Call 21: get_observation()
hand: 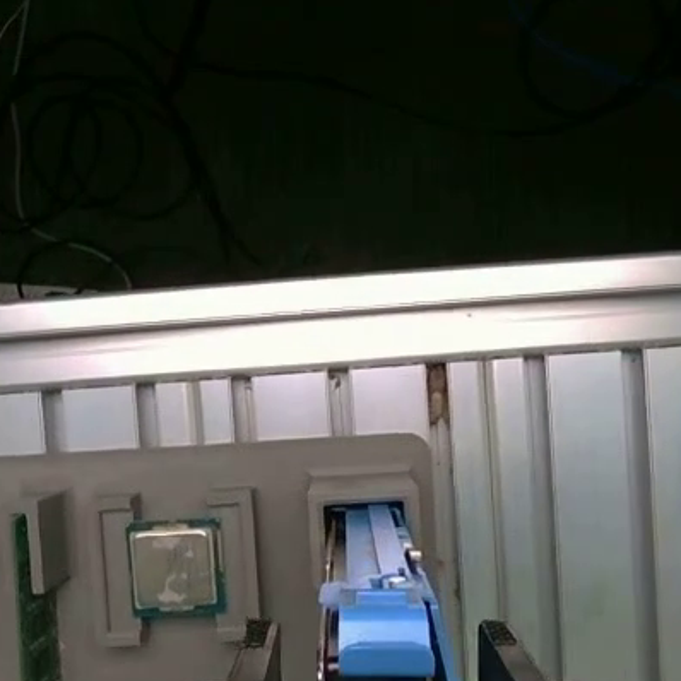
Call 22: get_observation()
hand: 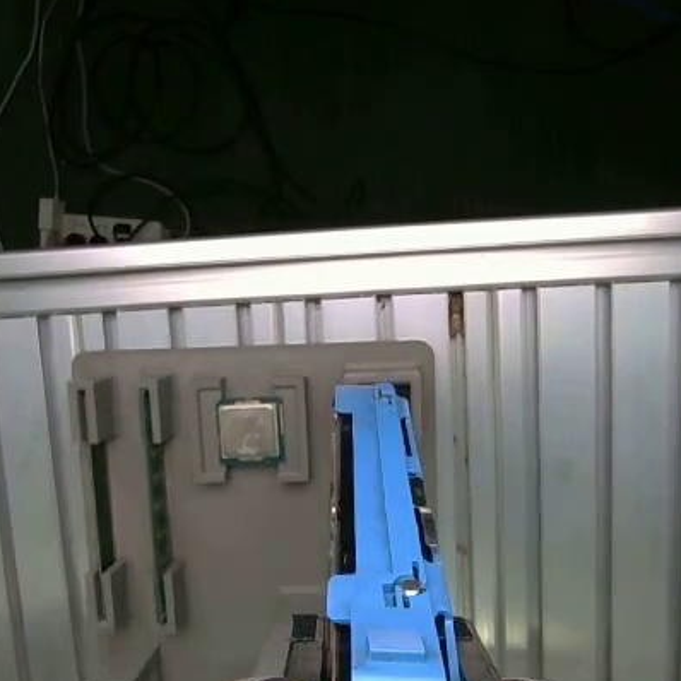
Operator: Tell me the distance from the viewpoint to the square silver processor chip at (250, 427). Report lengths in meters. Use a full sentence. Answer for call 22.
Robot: The square silver processor chip at (250, 427) appears at a camera distance of 0.375 metres.
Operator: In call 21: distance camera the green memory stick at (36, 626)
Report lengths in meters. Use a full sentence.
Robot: The camera depth at the green memory stick at (36, 626) is 0.258 metres.
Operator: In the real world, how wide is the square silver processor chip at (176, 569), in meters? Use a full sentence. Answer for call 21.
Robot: The real width of the square silver processor chip at (176, 569) is roughly 0.035 metres.
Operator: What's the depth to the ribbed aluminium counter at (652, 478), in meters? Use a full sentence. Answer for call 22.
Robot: Judging by eye, the ribbed aluminium counter at (652, 478) is 0.380 metres from the camera.
